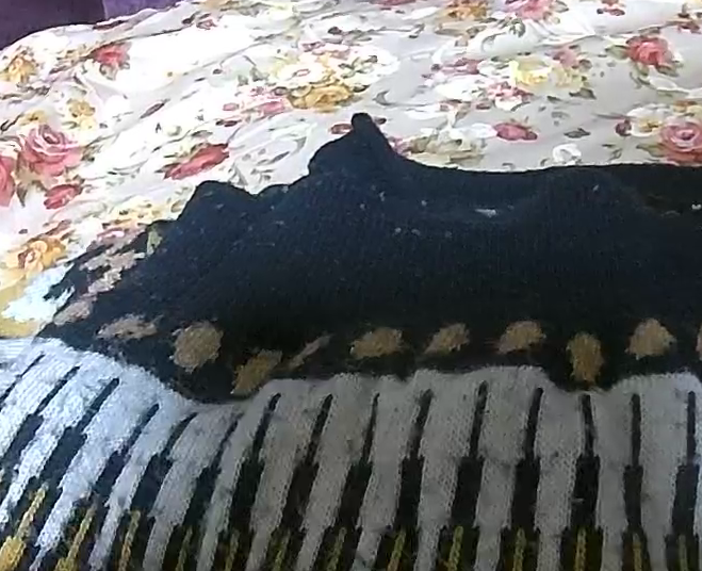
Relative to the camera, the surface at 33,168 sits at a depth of 0.286 meters.
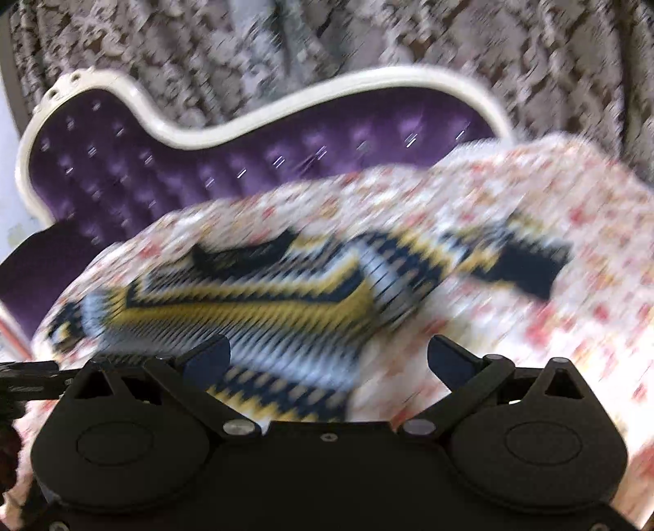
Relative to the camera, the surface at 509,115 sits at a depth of 0.485 meters.
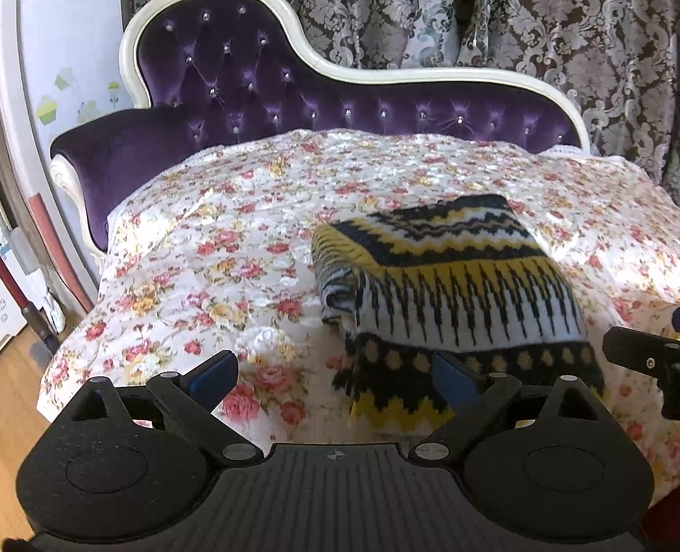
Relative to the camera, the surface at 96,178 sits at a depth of 0.488 meters.
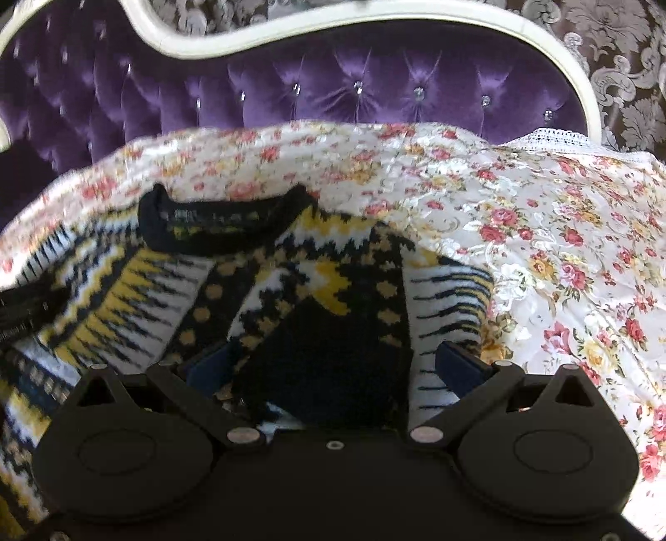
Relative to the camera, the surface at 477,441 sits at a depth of 0.051 meters.
